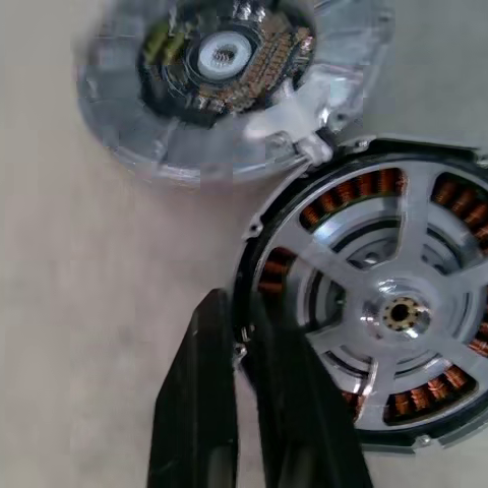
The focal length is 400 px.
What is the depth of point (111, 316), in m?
0.124
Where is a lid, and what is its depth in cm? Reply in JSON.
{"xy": [201, 92], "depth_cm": 11.2}
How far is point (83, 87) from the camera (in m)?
0.109
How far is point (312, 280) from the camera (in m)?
0.099
